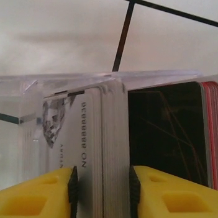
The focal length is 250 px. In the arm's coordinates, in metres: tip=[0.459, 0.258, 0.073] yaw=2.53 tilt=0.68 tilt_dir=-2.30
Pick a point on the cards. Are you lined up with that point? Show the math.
Cards: pixel (110, 124)
Spot straight below the gripper: (103, 180)
Offset right in the picture ≈ 0.002 m
Offset up in the picture ≈ 0.021 m
Picture right, in the arm's axes = (cos(yaw), sin(yaw)) = (cos(2.53), sin(2.53)) = (-0.819, 0.574)
Picture up, in the arm's axes = (-sin(yaw), cos(yaw)) = (-0.574, -0.819)
Move = offset right · picture right + offset up · picture up = 0.002 · (-0.819, 0.574) + 0.021 · (-0.574, -0.819) = (-0.014, -0.016) m
New position = tip + move = (0.459, 0.258) + (-0.014, -0.016) = (0.445, 0.242) m
Distance to move = √((-0.014)² + (-0.016)²) = 0.021 m
Lined up (within 0.02 m)? 0.021 ≥ 0.02, so no
